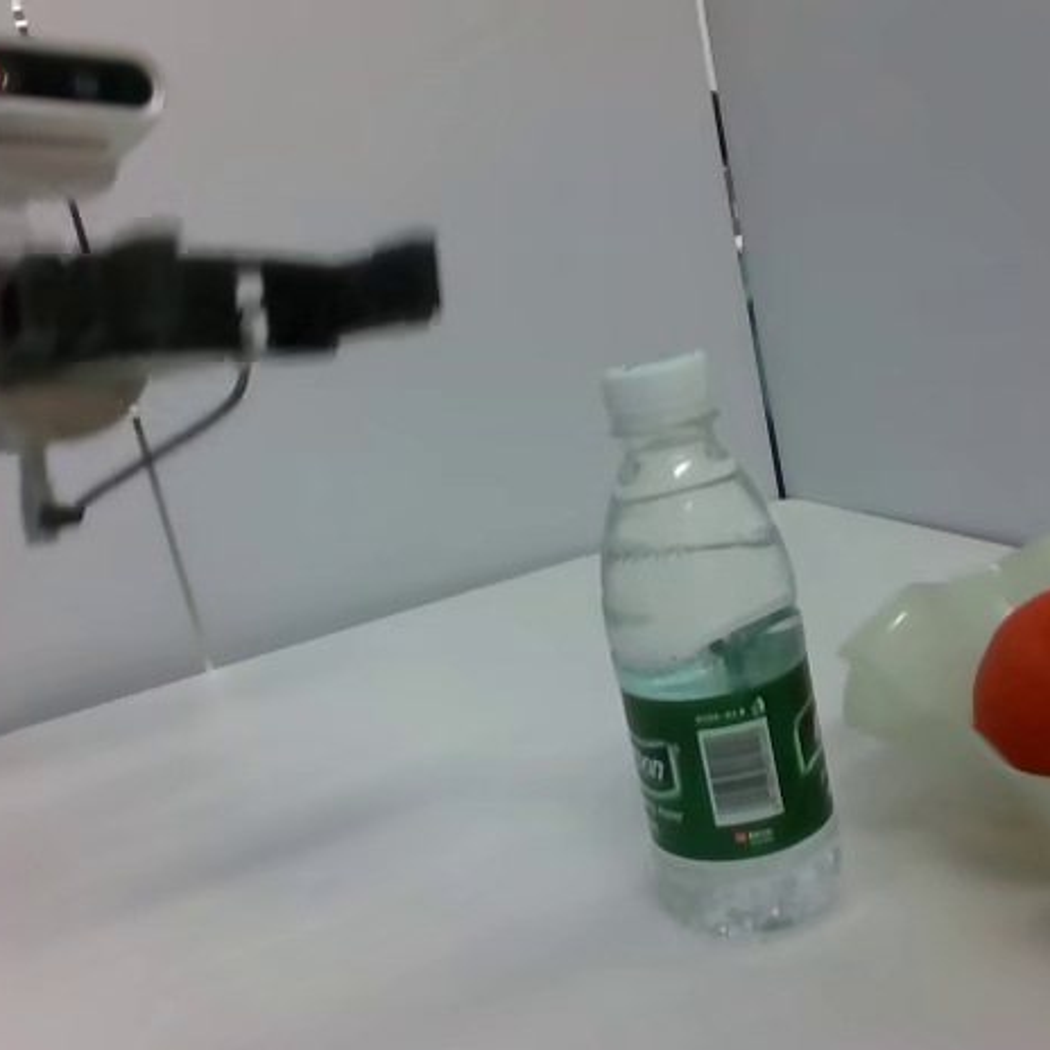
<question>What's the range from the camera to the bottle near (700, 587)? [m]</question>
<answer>roughly 0.395 m</answer>
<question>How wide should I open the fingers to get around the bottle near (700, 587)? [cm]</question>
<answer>roughly 5.6 cm</answer>
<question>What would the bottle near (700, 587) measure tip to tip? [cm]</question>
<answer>roughly 17.6 cm</answer>
